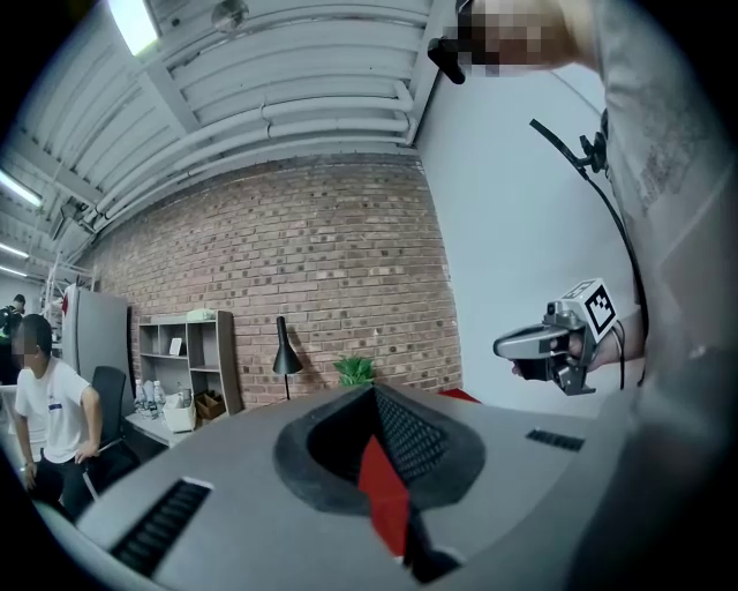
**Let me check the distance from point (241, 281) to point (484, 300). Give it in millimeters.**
about 1435 millimetres

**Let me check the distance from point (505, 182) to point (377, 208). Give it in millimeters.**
about 784 millimetres

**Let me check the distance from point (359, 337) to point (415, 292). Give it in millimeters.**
about 438 millimetres

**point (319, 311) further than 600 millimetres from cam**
yes

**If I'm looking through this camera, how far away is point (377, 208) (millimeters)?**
about 1126 millimetres

